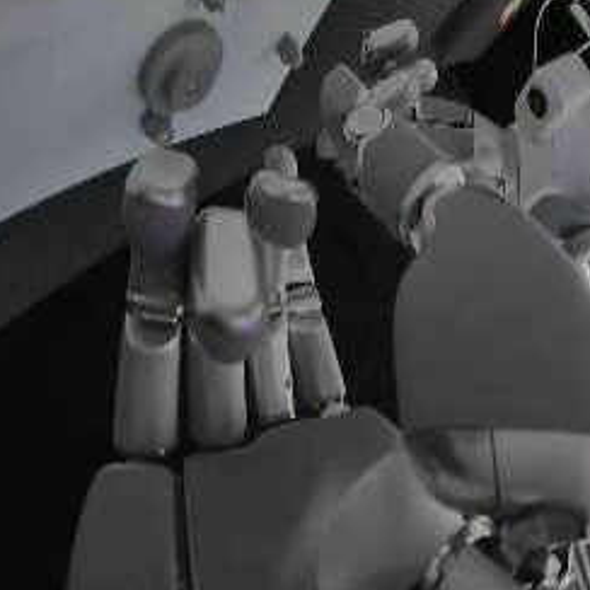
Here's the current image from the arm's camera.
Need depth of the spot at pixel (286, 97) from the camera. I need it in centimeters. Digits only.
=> 36.8
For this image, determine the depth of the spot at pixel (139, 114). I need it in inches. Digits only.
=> 8.1
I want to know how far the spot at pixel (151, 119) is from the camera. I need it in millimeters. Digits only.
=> 207
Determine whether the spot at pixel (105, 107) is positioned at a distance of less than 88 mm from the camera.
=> No.
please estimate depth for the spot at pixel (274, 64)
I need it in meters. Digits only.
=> 0.280
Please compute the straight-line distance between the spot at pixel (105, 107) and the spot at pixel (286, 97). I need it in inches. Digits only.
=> 9.5
